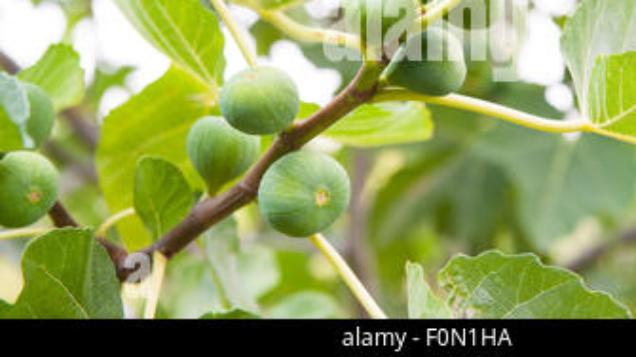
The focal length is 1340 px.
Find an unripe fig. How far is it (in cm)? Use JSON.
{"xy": [304, 194], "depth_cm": 48.9}
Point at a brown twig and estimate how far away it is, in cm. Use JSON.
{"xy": [257, 171], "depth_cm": 51.0}
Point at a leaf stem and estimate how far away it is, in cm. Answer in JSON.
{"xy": [490, 111], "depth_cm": 49.4}
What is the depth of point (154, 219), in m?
0.554
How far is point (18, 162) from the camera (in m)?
0.523
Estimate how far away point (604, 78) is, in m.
0.490
